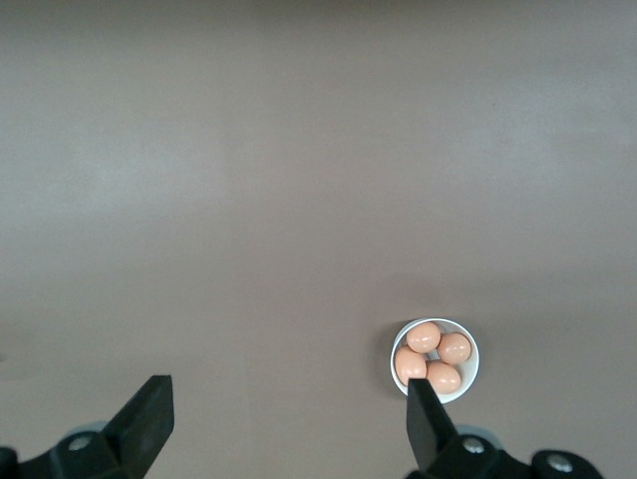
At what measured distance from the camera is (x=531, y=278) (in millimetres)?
563

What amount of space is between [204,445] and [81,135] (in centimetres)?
47.6

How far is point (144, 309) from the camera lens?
56.8cm

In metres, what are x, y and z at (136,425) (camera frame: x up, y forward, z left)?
(-0.056, 0.119, 0.055)

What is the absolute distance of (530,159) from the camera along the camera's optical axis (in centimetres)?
55.2

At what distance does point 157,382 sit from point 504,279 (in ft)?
1.74

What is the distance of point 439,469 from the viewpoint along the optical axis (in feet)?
0.31

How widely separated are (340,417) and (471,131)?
0.45 metres

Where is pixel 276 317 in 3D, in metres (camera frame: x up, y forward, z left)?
(-0.111, 0.568, 0.059)

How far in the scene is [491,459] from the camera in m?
0.10

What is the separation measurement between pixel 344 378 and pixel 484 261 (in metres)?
0.26

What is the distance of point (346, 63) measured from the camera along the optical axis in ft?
1.79

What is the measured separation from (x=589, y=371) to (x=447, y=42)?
508 millimetres

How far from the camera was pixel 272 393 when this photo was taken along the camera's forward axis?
0.58 m

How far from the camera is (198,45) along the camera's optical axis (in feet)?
1.78

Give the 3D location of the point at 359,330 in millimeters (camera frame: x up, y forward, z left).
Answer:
(-130, 569, -58)

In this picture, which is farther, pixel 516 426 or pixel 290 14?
pixel 516 426

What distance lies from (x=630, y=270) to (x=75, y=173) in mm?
797

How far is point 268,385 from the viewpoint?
0.57 meters
